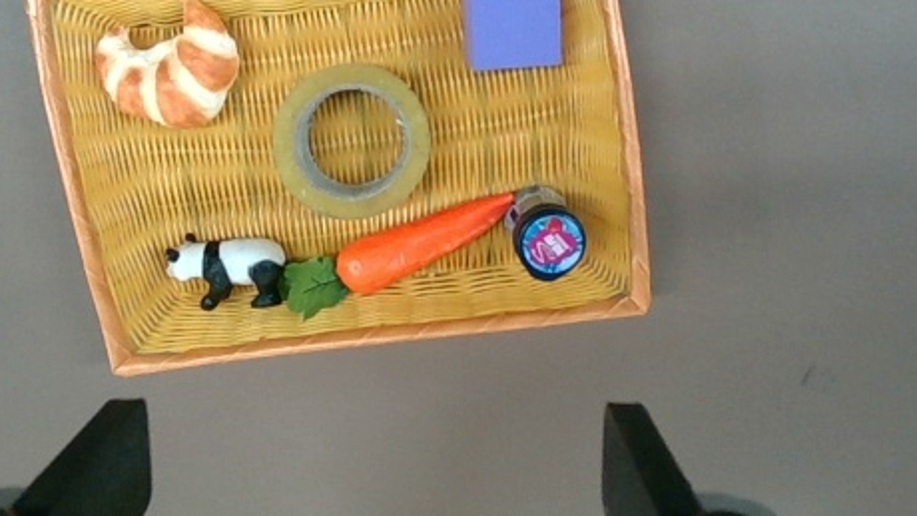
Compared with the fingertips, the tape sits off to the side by 4.7 cm left.
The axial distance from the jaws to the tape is 39.1 cm.
